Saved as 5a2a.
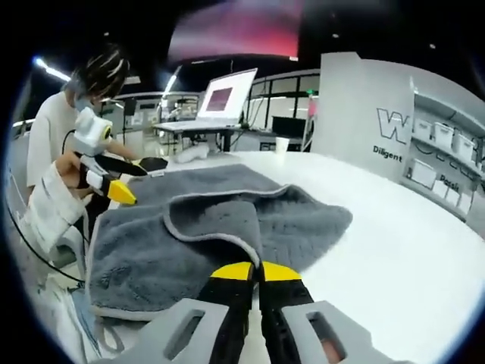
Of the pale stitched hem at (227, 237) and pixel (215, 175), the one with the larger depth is pixel (215, 175).
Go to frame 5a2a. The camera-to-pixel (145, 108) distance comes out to 4329 mm.
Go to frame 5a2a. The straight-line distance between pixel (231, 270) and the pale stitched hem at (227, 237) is 36 mm.
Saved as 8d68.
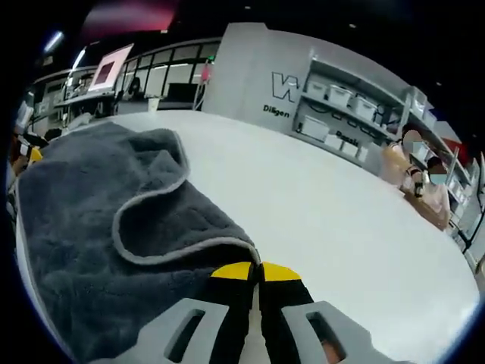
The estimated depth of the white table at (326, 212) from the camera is 233 mm.
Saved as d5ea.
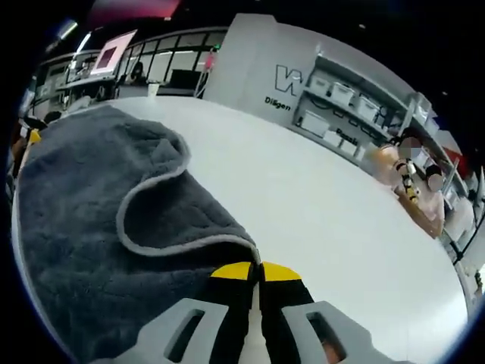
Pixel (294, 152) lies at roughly 483 mm from the camera.
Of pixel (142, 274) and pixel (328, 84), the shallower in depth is pixel (142, 274).
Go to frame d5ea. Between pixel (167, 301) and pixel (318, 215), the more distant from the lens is pixel (318, 215).
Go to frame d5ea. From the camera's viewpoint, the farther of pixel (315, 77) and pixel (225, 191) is pixel (315, 77).
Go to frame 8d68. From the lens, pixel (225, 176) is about 251 mm away.
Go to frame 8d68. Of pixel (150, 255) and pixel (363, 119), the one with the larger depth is pixel (363, 119).
